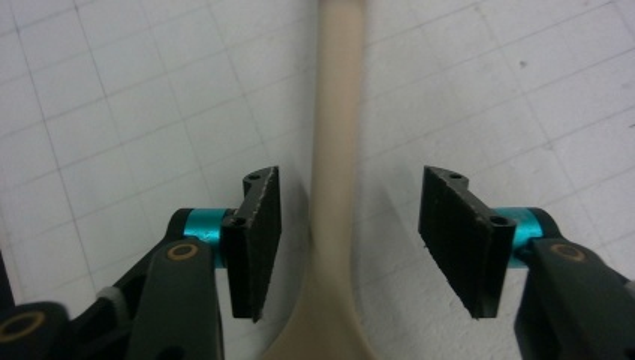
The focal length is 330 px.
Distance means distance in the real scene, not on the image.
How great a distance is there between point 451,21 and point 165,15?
10.9cm

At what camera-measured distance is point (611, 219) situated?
0.364 feet

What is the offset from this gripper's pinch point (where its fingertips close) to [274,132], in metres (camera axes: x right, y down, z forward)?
(-0.024, -0.023, 0.005)

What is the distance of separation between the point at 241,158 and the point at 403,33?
76 mm

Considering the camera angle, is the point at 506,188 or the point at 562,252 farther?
the point at 506,188

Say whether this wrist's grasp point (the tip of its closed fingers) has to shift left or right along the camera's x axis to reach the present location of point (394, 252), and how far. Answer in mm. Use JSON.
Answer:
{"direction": "right", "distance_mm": 17}

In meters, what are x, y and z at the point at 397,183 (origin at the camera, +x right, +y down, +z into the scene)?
(0.028, 0.002, 0.114)

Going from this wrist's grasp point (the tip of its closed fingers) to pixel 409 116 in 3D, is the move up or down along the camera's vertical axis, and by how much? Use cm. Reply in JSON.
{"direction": "up", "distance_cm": 2.9}

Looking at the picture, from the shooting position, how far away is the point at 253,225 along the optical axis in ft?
0.227

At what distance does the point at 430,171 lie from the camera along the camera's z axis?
87 millimetres

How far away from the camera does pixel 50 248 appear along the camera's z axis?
0.113 meters

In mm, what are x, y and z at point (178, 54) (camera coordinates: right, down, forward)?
(-52, -47, 122)

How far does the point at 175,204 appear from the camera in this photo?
0.375ft

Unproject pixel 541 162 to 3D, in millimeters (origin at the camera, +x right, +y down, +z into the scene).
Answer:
(79, -6, 114)

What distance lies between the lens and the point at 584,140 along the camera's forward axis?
0.377 ft

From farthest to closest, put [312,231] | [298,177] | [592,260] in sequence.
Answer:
1. [298,177]
2. [312,231]
3. [592,260]

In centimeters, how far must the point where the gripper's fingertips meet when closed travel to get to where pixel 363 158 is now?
1.6

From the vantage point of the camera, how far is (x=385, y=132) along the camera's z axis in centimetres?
11.6

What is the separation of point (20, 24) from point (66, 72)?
0.027 metres

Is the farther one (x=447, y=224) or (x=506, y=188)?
(x=506, y=188)

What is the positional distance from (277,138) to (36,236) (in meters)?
0.091

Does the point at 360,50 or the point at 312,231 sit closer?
the point at 312,231

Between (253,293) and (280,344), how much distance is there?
33 millimetres

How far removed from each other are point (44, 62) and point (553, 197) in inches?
7.57

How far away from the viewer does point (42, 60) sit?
0.122 metres

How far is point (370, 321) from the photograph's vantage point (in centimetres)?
10.7

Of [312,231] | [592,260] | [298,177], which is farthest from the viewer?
[298,177]
